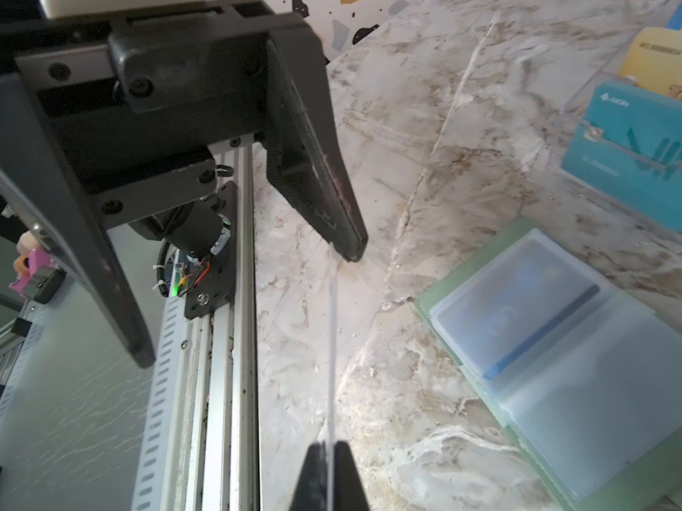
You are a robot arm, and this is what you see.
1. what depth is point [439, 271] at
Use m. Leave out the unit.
0.296
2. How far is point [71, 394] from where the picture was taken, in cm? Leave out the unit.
46.9
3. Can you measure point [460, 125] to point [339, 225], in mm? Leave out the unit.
288
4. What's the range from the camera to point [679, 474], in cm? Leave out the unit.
17.7
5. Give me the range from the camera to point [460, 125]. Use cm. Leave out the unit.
36.6
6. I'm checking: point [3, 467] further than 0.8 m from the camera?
No
